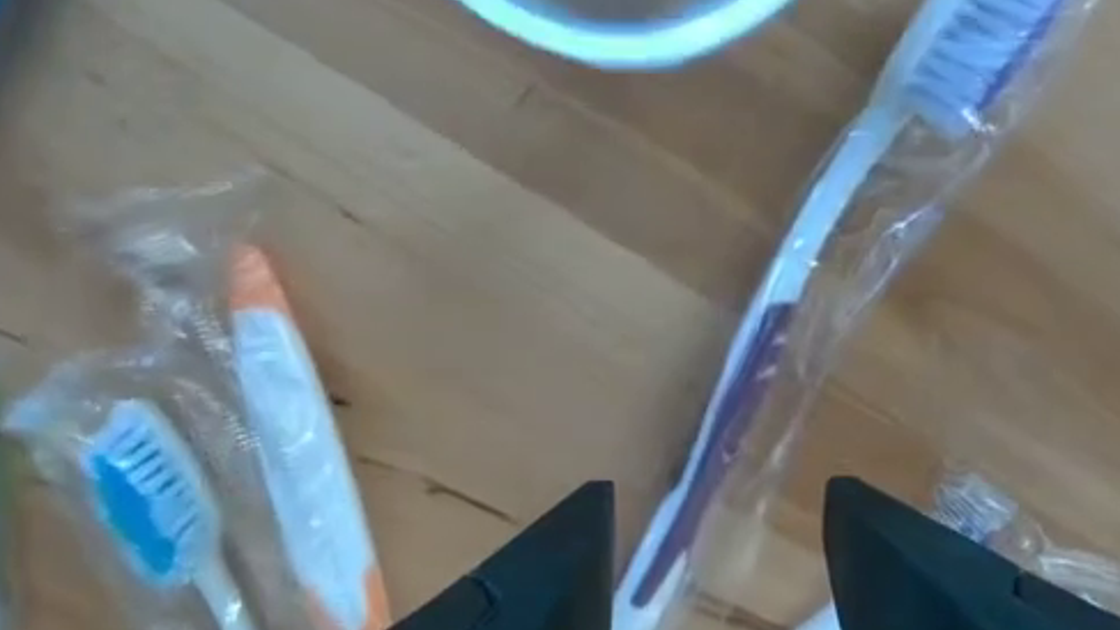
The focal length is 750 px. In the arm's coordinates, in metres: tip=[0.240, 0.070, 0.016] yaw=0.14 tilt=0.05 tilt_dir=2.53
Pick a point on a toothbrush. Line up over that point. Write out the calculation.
Toothbrush: pixel (152, 495)
Where the gripper would land: (725, 430)
Error right in the image ≈ -0.104 m
Error up in the image ≈ -0.011 m
Image right, in the arm's axes = (cos(yaw), sin(yaw)) = (cos(0.14), sin(0.14)) = (0.990, 0.140)
Image up, in the arm's axes = (-sin(yaw), cos(yaw)) = (-0.140, 0.990)
Move = error right × image right + error up × image up = -0.104 × (0.990, 0.140) + (-0.011) × (-0.140, 0.990) = (-0.101, -0.025) m
Goal = tip + move = (0.240, 0.070) + (-0.101, -0.025) = (0.139, 0.045) m
Length of the move = √((-0.101)² + (-0.025)²) = 0.104 m
Already lined up (within 0.02 m)? 0.104 ≥ 0.02, so no
